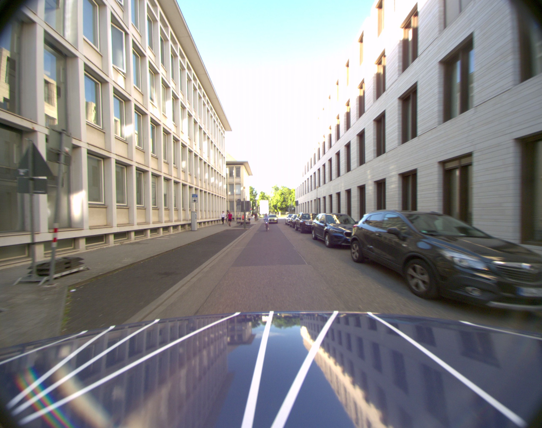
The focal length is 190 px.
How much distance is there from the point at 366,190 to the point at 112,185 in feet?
48.4

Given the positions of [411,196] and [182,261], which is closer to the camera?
[182,261]

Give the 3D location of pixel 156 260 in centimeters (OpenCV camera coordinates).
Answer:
(-425, 163, 701)

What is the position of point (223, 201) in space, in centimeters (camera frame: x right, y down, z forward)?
(-740, -226, 2887)

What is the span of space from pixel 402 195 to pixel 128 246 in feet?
46.7

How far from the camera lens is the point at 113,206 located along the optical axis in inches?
327

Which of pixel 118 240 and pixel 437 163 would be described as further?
pixel 118 240

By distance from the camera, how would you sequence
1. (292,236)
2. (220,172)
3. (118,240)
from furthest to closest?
(220,172)
(292,236)
(118,240)

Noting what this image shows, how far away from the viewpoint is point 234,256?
25.8 feet

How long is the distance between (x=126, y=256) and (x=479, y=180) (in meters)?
12.7

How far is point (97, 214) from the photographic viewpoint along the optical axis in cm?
783

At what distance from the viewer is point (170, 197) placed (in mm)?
13346

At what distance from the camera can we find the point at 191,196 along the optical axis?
1612 centimetres

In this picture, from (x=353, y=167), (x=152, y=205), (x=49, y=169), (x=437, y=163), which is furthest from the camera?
(x=353, y=167)

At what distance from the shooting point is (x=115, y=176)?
29.5ft

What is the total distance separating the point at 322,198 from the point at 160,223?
18.8 meters

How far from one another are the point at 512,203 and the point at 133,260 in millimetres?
11934

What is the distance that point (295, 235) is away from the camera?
14.3 m

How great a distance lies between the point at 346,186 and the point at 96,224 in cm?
1699

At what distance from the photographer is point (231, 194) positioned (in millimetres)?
37451

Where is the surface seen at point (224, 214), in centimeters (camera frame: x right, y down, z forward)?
(-648, -26, 2564)

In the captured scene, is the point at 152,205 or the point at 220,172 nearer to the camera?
the point at 152,205

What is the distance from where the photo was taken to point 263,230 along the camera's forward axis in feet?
64.8
